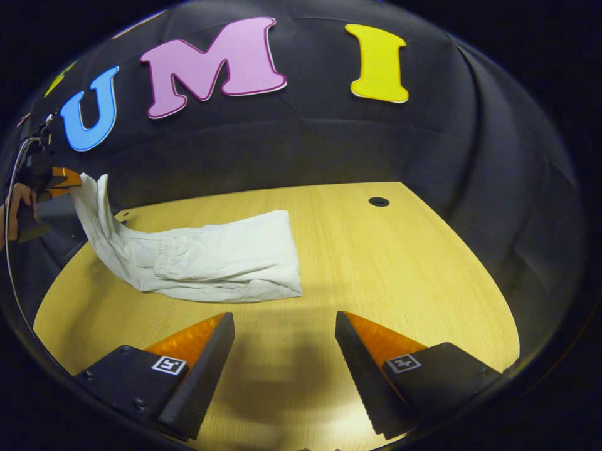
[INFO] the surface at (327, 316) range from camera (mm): 260
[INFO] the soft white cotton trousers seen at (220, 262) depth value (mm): 300
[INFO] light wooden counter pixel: (395, 262)
